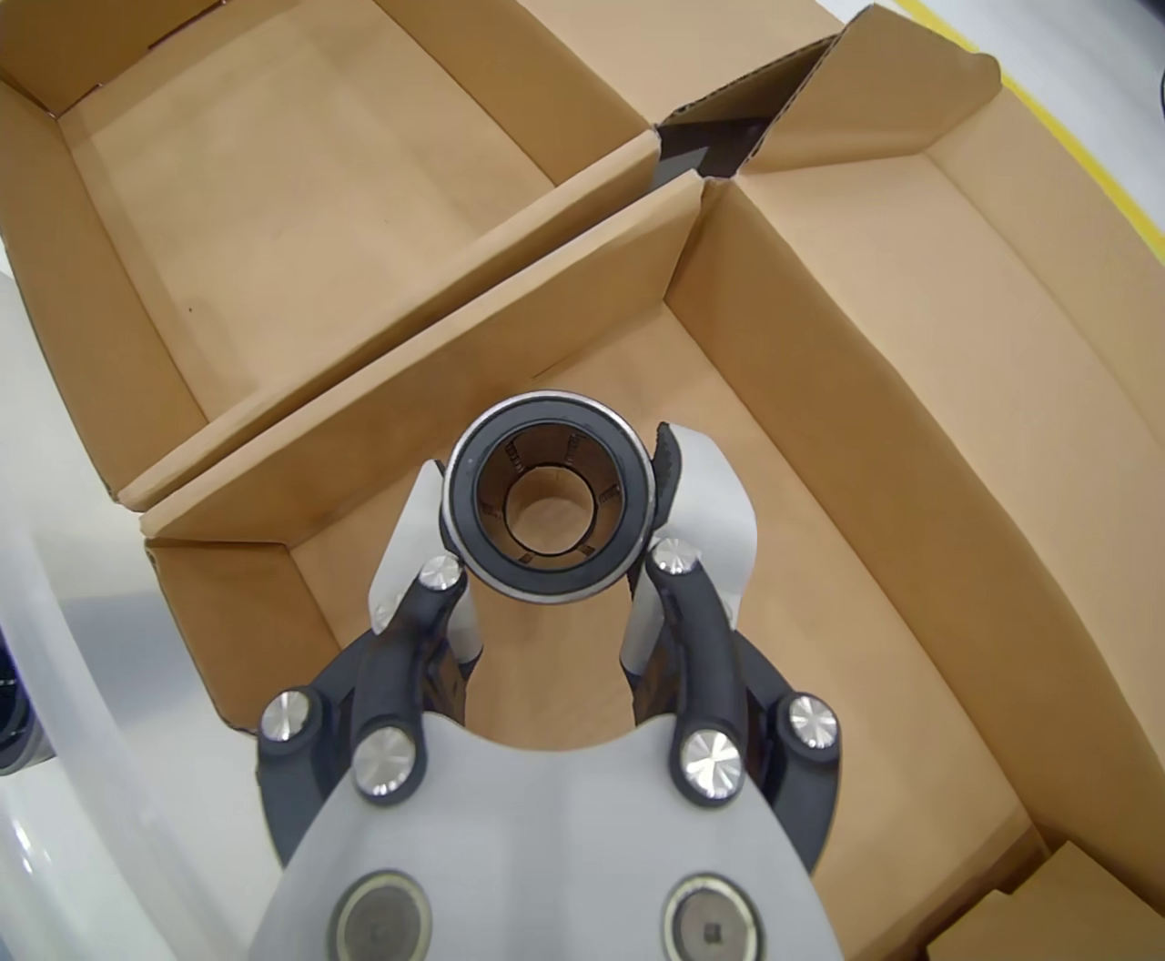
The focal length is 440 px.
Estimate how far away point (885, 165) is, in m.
0.202
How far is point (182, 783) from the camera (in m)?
0.173
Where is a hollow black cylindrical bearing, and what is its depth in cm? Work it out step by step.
Position in the image: (564, 571)
Endpoints: (444, 484), (653, 510)
Size in pixels = √((653 - 444)² + (510 - 484)²) = 211 px
Real size ≈ 5.0 cm
Distance = focal length × real size / size in pixels = 440 × 5.0 / 211 = 10.4 cm
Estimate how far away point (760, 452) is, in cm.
19.1
